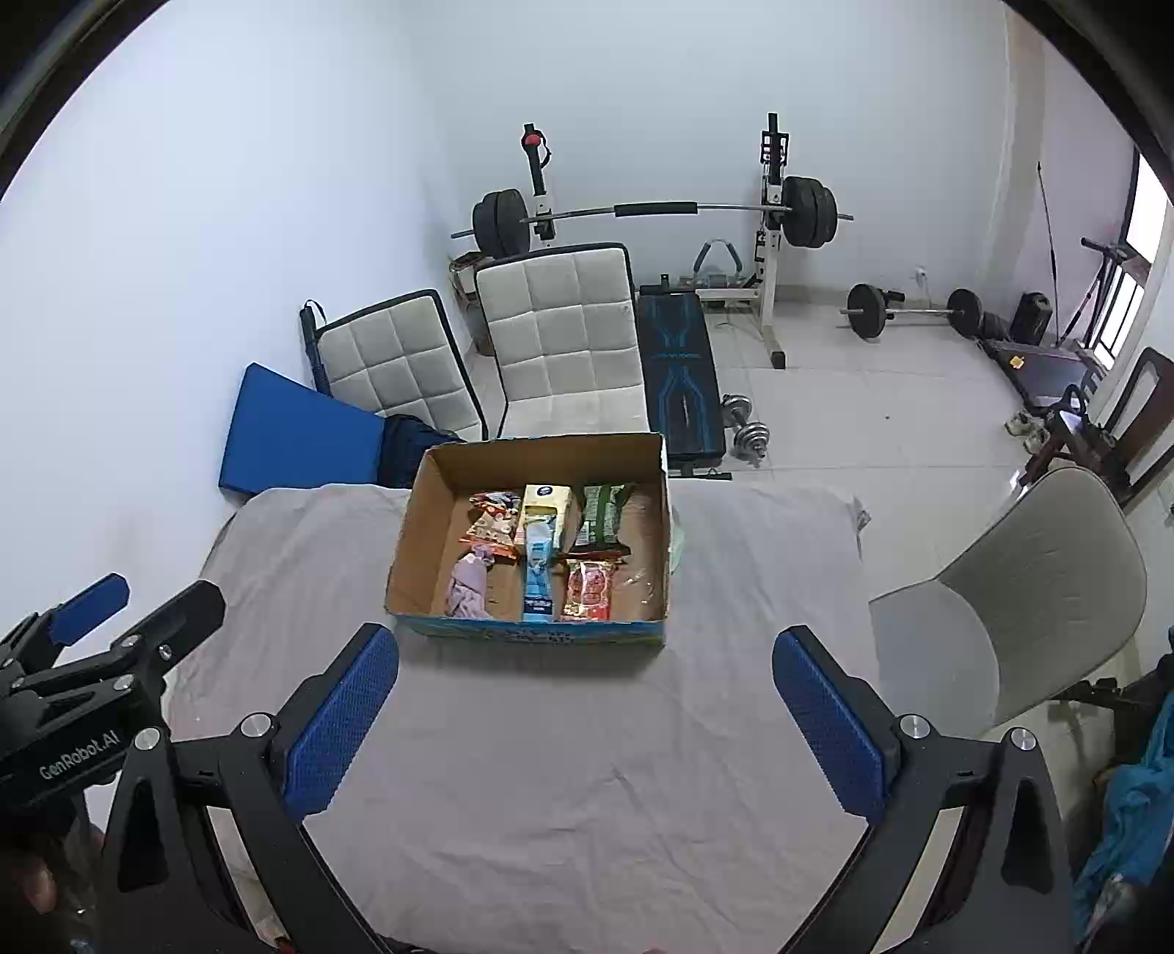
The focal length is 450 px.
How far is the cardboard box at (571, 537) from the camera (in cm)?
66.0
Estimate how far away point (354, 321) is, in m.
1.091
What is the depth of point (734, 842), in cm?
39.8
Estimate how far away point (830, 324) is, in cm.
225.7
